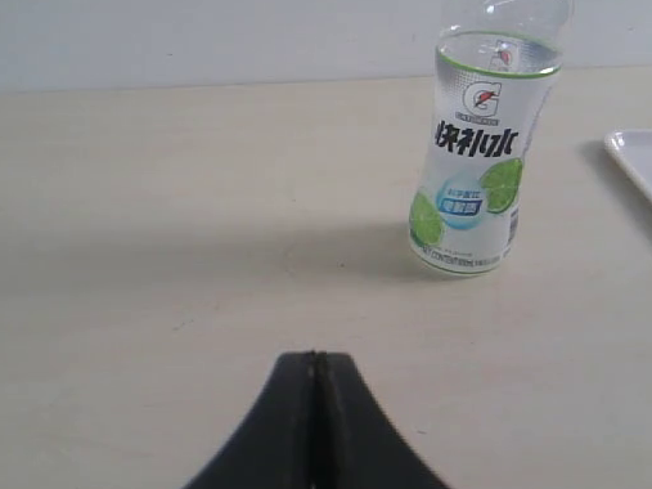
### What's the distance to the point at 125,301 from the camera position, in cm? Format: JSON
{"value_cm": 38.2}

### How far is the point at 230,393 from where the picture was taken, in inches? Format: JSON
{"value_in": 13.0}

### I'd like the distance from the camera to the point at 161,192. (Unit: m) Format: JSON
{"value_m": 0.480}

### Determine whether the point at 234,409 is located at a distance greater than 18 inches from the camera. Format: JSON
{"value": false}

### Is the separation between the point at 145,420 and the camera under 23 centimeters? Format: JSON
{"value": false}

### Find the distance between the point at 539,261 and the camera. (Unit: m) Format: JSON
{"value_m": 0.430}

